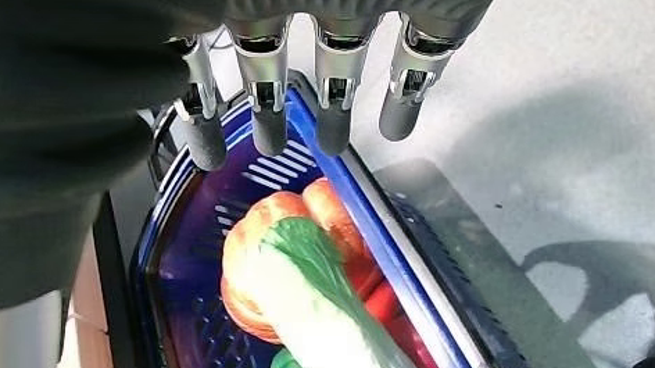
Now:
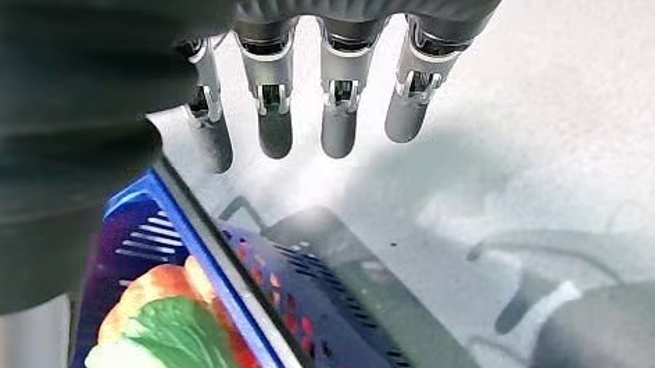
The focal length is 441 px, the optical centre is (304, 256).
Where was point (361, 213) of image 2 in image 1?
[468, 170]
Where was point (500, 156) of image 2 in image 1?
[637, 124]
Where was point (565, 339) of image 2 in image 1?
out of view
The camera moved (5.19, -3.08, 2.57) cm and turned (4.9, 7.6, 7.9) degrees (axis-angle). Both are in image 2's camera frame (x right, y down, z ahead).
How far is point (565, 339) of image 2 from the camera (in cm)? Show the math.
Match in image 1: out of view, so can't triangulate
Depth ≈ 53.3 cm
